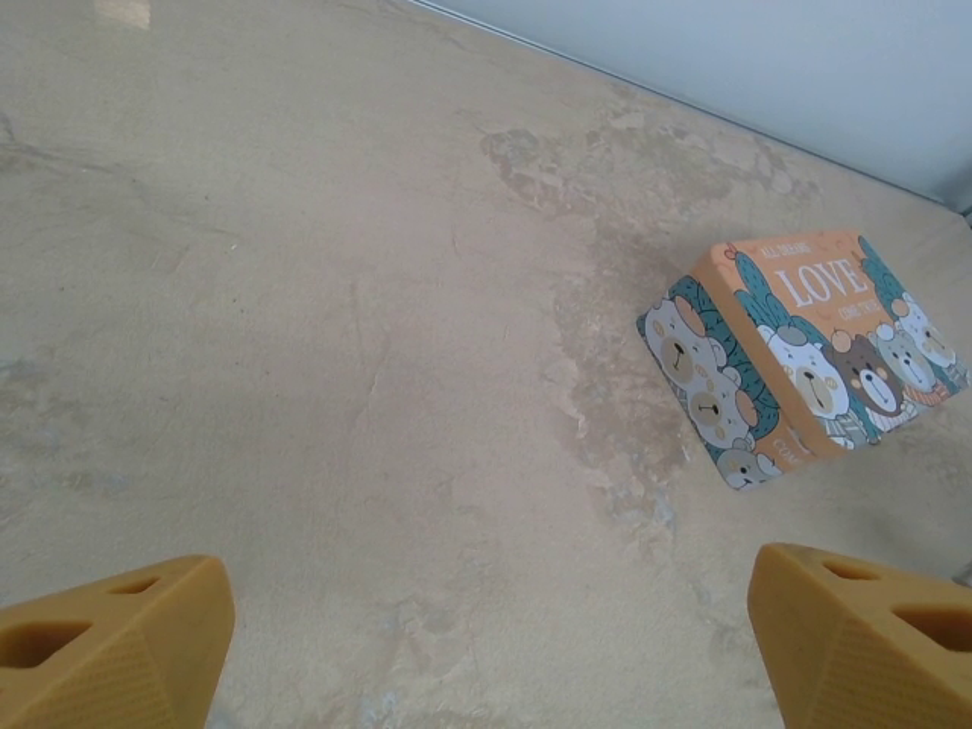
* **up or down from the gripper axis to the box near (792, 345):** down
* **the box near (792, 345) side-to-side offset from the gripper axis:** right by 16 centimeters
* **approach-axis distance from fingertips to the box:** 22 centimeters
